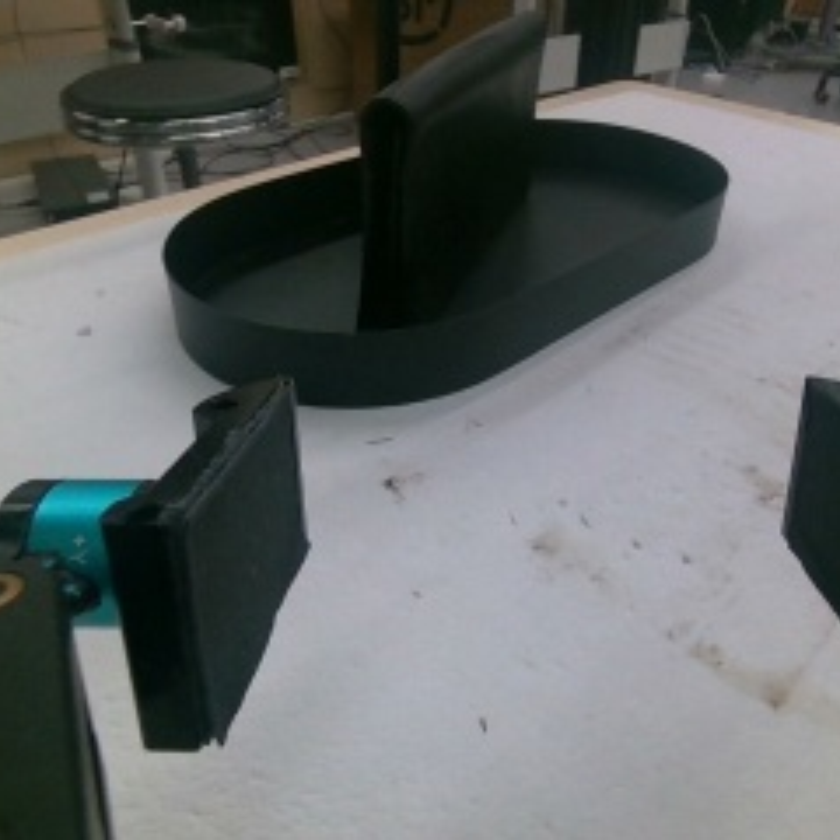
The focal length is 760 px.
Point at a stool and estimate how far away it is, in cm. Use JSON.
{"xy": [173, 103], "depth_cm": 101.0}
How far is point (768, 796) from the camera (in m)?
0.157
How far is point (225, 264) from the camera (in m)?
0.341
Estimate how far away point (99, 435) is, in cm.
24.7
